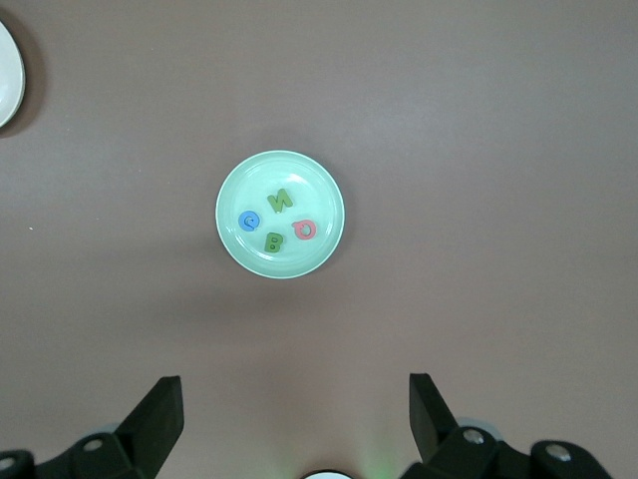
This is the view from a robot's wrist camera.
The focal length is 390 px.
How far is the spot at pixel x=151, y=320 from where the picture was taken? Round it. Reply in plain English. -> Looks like 65 cm.
How far is the spot at pixel x=192, y=405 from where the picture was taken? Round it. Reply in plain English. -> Looks like 68 cm.
How far is the spot at pixel x=517, y=99 from where the picture was taken? Round it. Reply in plain English. -> Looks like 58 cm.
How far is the spot at pixel x=229, y=115 from where the picture was taken? Round it. Reply in plain English. -> Looks like 59 cm.
How far is the spot at pixel x=438, y=78 from where the picture was taken? Round it. Reply in plain English. -> Looks like 58 cm.
